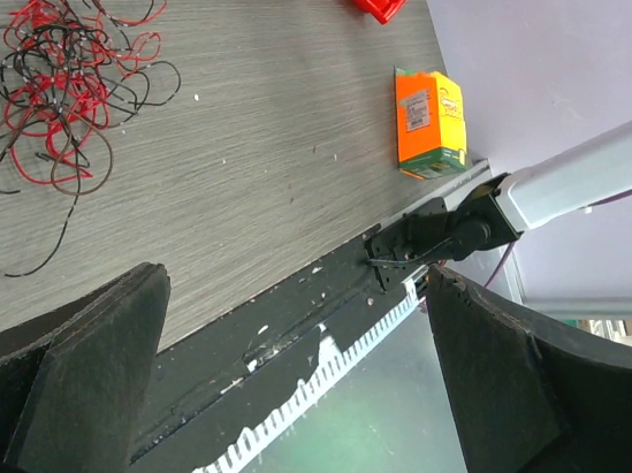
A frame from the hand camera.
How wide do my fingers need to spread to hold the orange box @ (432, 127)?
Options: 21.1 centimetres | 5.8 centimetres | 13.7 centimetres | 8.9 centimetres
8.9 centimetres
